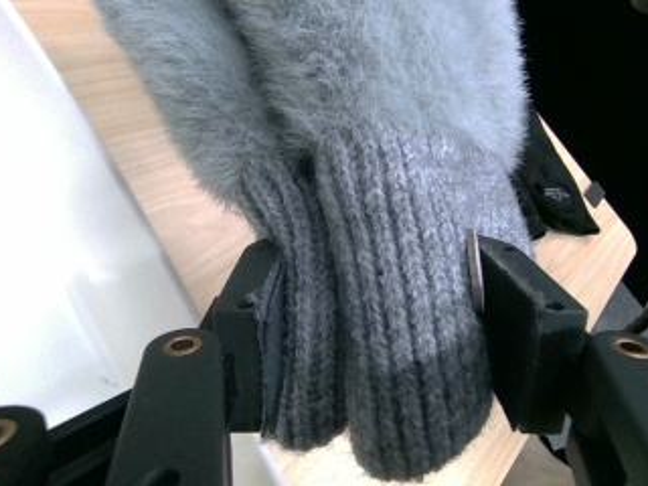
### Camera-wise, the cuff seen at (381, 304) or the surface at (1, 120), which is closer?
The cuff seen at (381, 304)

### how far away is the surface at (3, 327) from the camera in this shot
19.9 centimetres

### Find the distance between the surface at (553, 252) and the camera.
42.5 centimetres

